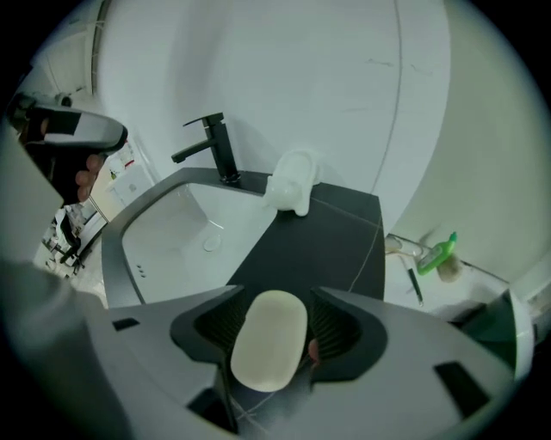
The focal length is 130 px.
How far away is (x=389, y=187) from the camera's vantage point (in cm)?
21.9

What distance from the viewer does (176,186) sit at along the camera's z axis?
1.306 ft

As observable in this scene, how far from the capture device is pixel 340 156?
0.774ft

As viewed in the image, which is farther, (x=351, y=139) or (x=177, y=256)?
(x=177, y=256)

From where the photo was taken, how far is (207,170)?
0.441m

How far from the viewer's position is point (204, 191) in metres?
0.382

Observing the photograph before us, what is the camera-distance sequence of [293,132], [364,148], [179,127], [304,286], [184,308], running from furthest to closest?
[179,127]
[293,132]
[364,148]
[304,286]
[184,308]

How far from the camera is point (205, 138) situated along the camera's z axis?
363 mm

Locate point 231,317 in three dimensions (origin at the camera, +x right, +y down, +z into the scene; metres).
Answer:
(-0.031, 0.066, 0.074)

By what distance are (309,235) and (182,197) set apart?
0.456 meters

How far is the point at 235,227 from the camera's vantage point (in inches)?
14.96

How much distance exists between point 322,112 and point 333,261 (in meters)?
0.261

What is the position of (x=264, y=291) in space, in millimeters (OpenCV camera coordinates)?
(-14, 80, 135)

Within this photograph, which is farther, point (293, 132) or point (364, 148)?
point (293, 132)

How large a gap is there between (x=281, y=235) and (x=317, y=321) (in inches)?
4.86

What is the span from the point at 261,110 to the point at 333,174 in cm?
21.9

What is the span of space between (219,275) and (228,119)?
0.418 meters

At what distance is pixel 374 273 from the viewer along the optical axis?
0.436 feet

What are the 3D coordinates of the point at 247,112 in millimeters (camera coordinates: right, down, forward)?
(-70, -261, 254)

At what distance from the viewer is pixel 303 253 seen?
0.546 feet

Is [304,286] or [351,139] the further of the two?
[351,139]

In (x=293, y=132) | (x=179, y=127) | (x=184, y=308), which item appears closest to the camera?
(x=184, y=308)

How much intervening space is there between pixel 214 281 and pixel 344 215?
1.106 ft
